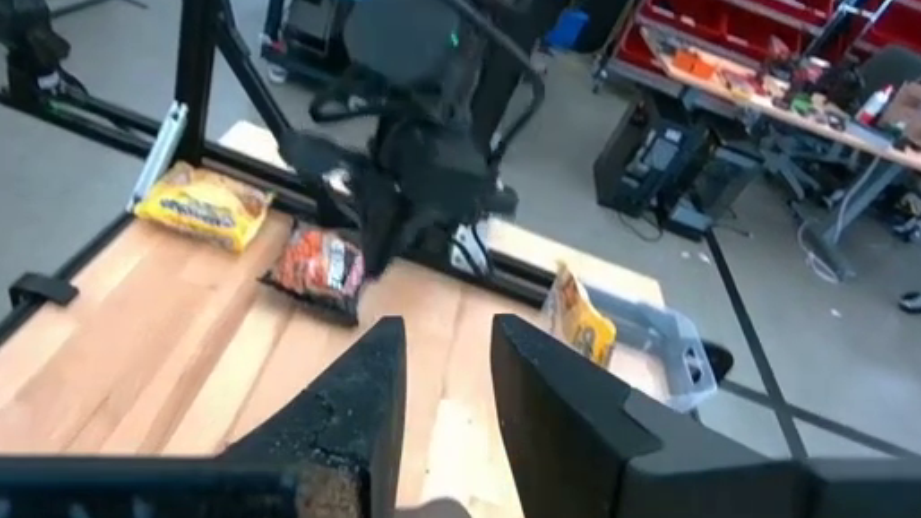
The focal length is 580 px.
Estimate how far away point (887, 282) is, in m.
3.261
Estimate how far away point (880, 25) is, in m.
3.814
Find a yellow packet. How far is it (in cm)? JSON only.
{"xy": [197, 201], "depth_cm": 72.1}
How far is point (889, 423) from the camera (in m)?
2.259
